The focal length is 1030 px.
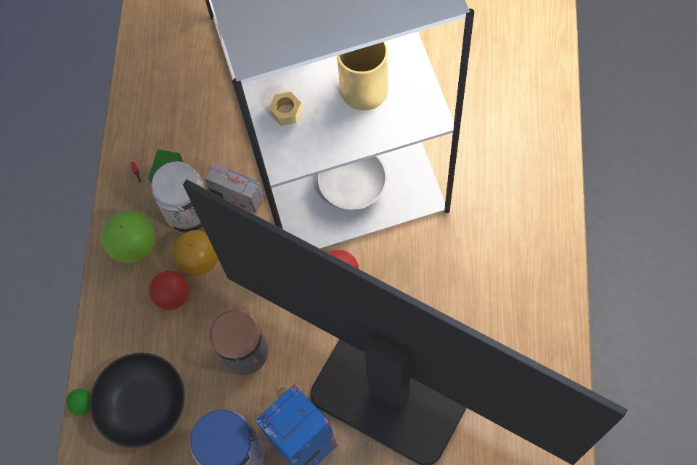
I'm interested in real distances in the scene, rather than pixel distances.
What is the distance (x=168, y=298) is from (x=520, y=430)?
57.0cm

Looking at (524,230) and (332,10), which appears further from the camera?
(524,230)

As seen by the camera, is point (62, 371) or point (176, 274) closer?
point (176, 274)

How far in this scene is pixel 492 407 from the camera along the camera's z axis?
1340mm

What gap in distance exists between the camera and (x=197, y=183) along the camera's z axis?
1580 millimetres

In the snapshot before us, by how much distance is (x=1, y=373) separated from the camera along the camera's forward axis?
2450mm

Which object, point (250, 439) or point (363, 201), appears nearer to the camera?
point (250, 439)

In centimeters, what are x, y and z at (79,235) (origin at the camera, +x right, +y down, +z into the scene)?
(-67.0, 0.8, 257.0)

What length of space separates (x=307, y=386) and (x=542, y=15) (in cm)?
76.5

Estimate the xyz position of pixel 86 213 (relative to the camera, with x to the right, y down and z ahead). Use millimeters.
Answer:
(-659, -47, 2590)

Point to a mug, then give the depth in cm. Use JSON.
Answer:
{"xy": [365, 83], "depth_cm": 135.0}

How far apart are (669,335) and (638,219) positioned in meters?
0.295

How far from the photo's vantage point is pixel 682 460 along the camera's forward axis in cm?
230.7

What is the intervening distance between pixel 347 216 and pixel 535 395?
0.573m

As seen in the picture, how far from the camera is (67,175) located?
263.2cm

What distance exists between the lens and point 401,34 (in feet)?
3.727

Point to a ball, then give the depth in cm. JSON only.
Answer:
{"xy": [78, 402], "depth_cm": 154.6}

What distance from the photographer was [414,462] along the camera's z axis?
1530mm

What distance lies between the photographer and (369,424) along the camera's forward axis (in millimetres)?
1543
